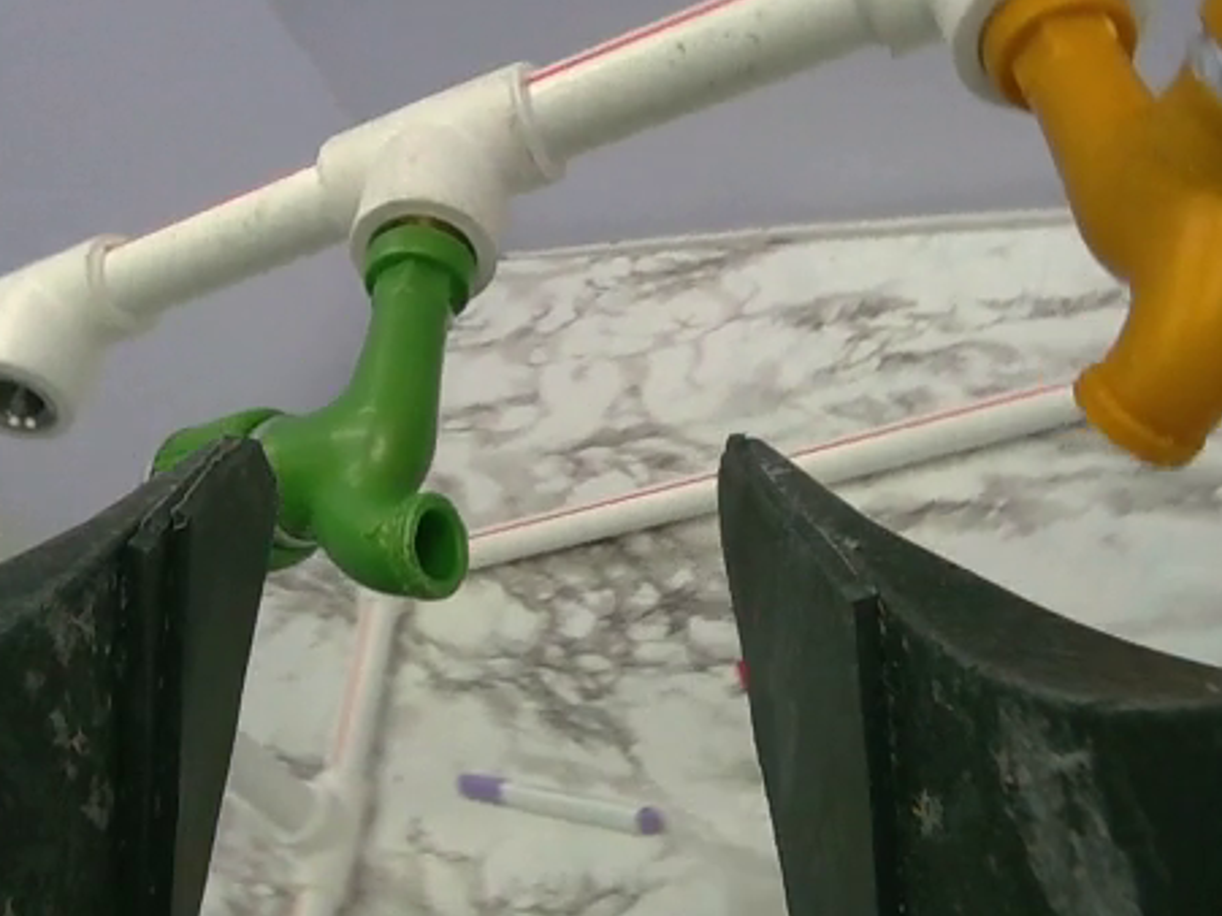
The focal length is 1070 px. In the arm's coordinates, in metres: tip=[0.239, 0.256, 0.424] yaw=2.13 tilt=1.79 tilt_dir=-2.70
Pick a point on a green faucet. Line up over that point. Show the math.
Green faucet: at (350, 462)
Going straight down, the gripper lands: below the image
Gap right in the image ≈ -0.049 m
Gap up in the image ≈ 0.050 m
Image right, in the arm's axes = (cos(yaw), sin(yaw)) = (cos(2.13), sin(2.13)) = (-0.531, 0.848)
Image up, in the arm's axes = (-sin(yaw), cos(yaw)) = (-0.848, -0.531)
Move = gap right × image right + gap up × image up = -0.049 × (-0.531, 0.848) + 0.050 × (-0.848, -0.531) = (-0.016, -0.068) m
Goal = tip + move = (0.239, 0.256) + (-0.016, -0.068) = (0.223, 0.188) m
Length of the move = √((-0.016)² + (-0.068)²) = 0.070 m
Lined up already (within 0.02 m)? 0.070 ≥ 0.02, so no
